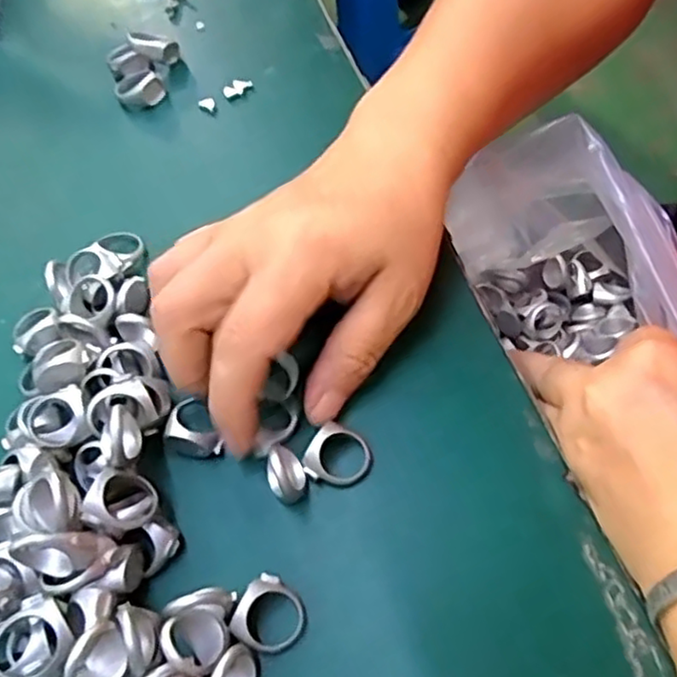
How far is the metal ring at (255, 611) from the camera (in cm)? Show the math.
Edge pixels: (291, 588), (247, 646)
Physical size ≈ 2.4 cm
Apparent size = √((291 − 247)² + (646 − 588)²) = 73 px
Focal length ≈ 670 px
Depth = focal length × physical size ÷ apparent size = 670 × 2.4 ÷ 73 = 22.0 cm
